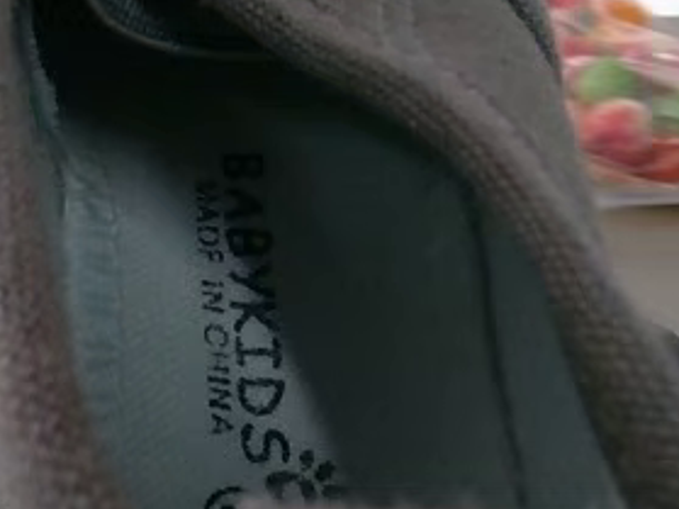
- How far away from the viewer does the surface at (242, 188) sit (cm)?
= 10.1
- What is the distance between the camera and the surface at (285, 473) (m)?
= 0.092
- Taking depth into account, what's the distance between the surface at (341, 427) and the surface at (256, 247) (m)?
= 0.021
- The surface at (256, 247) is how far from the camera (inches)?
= 4.0
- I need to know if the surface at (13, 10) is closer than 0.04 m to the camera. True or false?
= False.
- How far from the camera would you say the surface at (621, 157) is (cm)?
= 39.9
